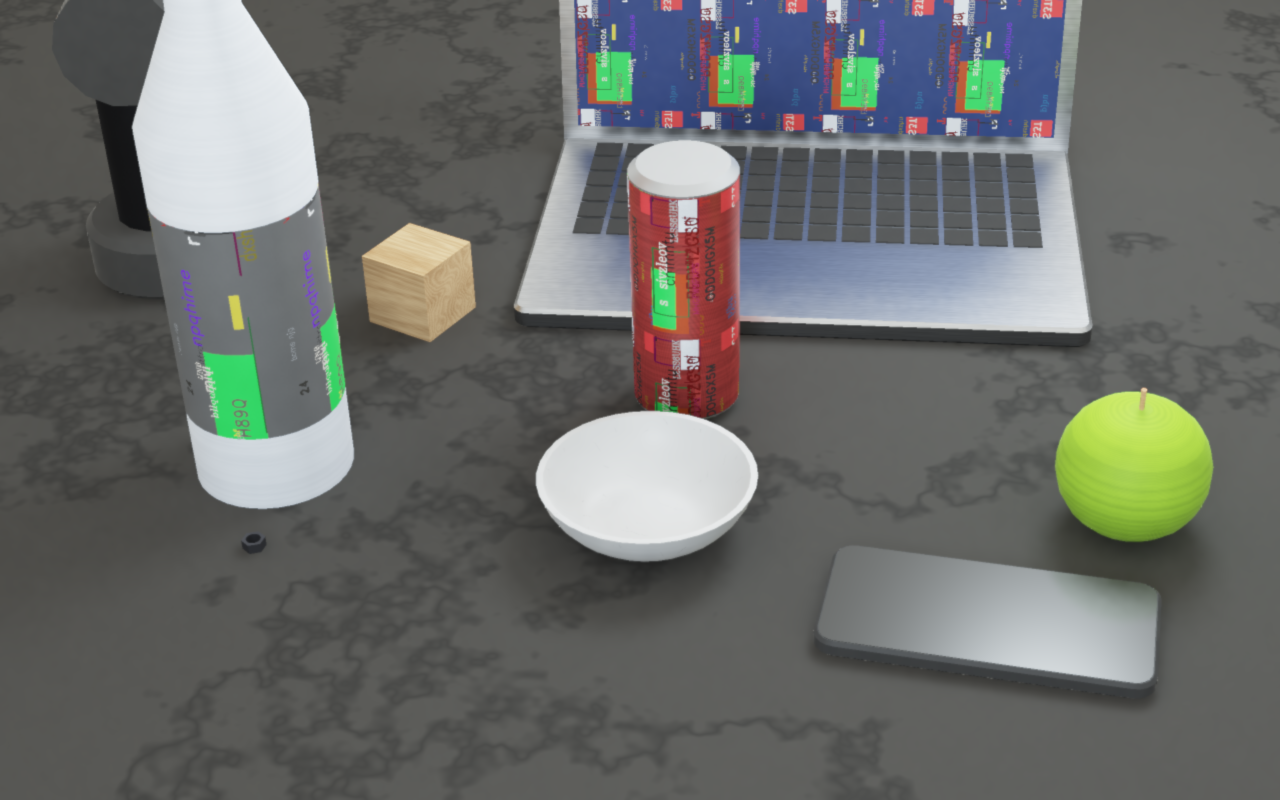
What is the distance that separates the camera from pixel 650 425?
94.8cm

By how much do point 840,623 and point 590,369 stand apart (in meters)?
0.242

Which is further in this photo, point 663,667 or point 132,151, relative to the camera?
point 132,151

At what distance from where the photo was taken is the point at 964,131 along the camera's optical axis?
119.6cm

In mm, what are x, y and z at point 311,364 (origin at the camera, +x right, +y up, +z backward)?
(-151, 16, -913)

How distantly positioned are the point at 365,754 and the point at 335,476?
7.37 inches

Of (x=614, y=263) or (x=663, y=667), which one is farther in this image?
(x=614, y=263)

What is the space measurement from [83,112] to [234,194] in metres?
0.502

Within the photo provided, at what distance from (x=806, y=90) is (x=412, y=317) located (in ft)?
0.972

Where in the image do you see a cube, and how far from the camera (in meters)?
[419,282], 1.040 meters

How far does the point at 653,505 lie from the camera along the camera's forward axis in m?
0.930

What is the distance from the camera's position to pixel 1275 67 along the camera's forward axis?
131.0 centimetres

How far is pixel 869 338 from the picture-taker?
3.438ft

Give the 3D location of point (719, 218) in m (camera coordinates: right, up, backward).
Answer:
(0.037, 0.085, -0.927)

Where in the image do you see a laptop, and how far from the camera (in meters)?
[837, 160], 1.190 meters

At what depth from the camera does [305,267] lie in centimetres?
88.8

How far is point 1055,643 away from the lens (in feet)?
2.745

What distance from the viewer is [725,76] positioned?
1.195 metres

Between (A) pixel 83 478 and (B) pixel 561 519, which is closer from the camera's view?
(B) pixel 561 519
